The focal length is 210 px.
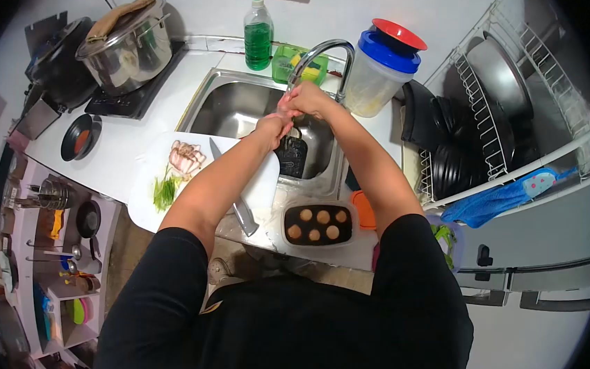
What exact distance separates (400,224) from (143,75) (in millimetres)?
756

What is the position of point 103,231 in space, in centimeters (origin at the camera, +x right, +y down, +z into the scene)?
(-133.3, 30.4, 100.0)

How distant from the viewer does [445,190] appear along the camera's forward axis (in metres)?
0.44

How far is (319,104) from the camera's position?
0.37m

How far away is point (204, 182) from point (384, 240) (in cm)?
28.1

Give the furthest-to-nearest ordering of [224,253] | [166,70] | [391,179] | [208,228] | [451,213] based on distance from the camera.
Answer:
[224,253] → [166,70] → [451,213] → [391,179] → [208,228]

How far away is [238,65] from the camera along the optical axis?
2.035 ft

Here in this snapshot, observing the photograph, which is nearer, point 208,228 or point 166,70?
point 208,228

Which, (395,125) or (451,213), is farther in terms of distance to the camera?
(395,125)

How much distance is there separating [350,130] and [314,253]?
270mm

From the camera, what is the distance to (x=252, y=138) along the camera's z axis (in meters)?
0.39

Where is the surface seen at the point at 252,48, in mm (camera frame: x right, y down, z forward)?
(-123, -409, 535)

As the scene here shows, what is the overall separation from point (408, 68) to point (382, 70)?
0.07m

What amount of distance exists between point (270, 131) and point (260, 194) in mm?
153

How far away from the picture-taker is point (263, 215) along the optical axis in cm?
48.2

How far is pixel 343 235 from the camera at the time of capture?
0.45m

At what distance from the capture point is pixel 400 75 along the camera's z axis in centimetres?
43.9

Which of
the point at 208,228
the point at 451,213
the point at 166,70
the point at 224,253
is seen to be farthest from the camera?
the point at 224,253

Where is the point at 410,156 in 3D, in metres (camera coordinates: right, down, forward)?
(0.355, -0.089, 0.586)

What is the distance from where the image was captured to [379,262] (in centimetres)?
28.3

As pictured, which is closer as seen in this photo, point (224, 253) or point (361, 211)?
point (361, 211)

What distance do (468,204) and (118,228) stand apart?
190.0 cm

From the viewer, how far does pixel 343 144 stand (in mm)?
360
